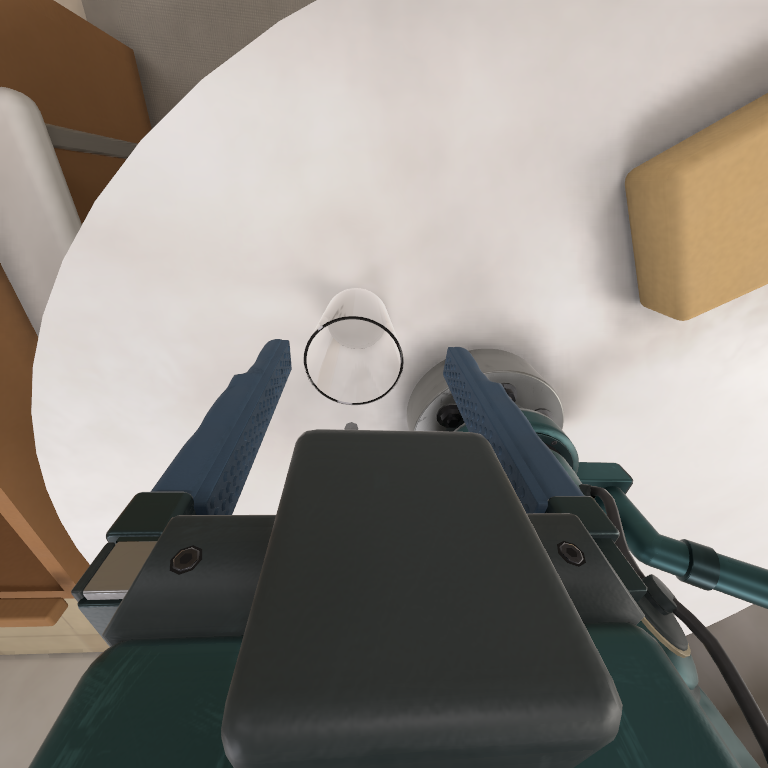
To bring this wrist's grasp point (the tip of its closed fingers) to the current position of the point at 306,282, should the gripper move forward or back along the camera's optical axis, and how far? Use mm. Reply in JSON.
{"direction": "forward", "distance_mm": 102}

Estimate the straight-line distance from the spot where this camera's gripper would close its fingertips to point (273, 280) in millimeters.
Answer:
150

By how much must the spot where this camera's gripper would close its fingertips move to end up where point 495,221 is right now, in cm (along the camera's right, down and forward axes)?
(9.6, -11.6, 8.5)

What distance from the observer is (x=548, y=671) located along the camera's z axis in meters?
0.026

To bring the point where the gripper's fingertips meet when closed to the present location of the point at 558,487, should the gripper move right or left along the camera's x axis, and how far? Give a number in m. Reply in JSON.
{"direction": "right", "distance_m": 0.054}

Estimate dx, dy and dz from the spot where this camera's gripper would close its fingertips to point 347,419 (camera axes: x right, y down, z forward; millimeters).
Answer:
(-32, 52, 178)

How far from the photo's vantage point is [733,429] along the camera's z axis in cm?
38.3

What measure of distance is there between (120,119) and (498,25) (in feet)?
2.759

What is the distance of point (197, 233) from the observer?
247 millimetres

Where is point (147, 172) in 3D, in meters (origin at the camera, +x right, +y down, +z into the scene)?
(-0.168, -0.150, 0.226)

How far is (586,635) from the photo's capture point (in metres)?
0.028

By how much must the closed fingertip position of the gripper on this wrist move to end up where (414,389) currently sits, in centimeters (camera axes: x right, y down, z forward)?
(3.9, 1.9, 15.8)

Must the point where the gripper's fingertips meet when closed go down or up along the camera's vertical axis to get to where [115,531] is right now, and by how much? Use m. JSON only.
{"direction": "down", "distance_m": 0.043}

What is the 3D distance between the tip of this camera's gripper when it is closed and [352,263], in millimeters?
130

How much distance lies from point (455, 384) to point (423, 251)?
15.7 cm

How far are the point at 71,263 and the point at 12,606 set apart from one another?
26.65 inches

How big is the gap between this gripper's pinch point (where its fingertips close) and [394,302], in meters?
0.130

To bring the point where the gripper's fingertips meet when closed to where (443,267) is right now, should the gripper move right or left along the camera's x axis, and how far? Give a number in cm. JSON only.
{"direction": "right", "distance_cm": 5.8}

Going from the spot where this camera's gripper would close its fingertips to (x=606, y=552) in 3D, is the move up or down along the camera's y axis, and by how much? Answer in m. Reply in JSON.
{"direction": "down", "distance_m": 0.051}

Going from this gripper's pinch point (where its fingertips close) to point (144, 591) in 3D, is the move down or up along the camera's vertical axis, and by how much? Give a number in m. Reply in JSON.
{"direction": "down", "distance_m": 0.045}
